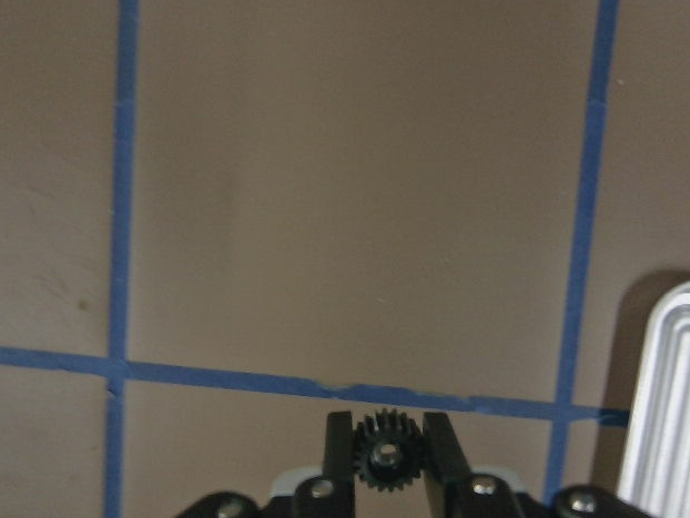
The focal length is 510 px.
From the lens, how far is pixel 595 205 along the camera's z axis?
0.863 feet

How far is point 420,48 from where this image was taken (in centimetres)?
25.4

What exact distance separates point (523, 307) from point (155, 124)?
8.30 inches

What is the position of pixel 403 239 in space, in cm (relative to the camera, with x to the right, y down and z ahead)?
(3.0, -1.0, 26.5)

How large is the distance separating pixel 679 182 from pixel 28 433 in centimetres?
36.9

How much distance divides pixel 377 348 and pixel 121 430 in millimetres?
145

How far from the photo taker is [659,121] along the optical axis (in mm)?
258

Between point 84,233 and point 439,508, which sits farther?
point 84,233

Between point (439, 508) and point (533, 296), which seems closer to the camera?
point (439, 508)

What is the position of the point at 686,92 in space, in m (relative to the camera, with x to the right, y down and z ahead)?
(0.174, -0.085, 0.256)

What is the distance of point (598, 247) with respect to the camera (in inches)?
10.45

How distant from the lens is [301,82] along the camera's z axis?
0.256 m

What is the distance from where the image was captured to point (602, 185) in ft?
0.859

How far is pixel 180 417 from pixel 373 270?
0.130m

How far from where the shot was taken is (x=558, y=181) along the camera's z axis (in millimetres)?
262

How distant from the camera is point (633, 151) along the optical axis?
26.0cm

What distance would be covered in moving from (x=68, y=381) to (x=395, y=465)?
0.675 ft

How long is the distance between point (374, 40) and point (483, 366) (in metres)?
0.177

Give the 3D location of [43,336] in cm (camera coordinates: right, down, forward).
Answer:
(-15.8, 4.1, 27.2)

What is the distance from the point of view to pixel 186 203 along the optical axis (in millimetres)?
263
